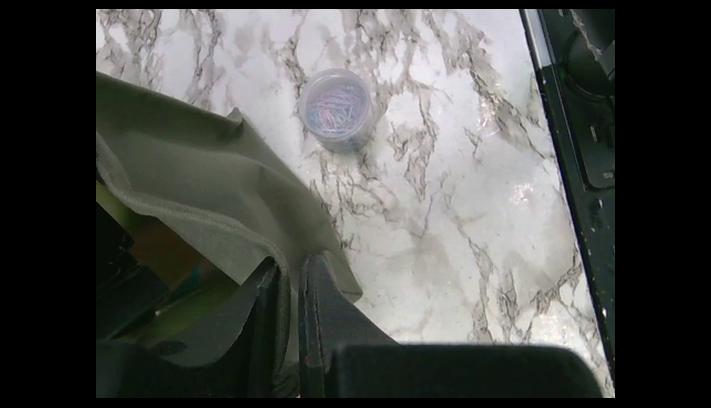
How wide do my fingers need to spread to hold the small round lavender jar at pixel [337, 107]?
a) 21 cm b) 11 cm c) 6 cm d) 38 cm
c

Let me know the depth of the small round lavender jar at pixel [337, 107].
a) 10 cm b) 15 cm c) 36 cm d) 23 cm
c

